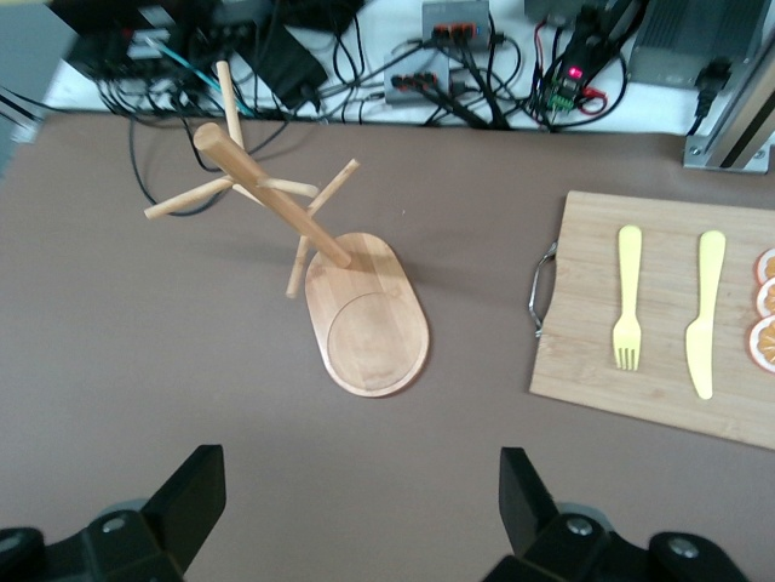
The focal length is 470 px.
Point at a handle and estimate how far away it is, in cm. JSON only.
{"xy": [631, 237], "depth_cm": 50.7}
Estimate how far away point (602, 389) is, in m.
0.481
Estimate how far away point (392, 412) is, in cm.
55.1
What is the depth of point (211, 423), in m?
0.616
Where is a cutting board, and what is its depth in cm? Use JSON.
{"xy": [574, 370], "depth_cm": 49.3}
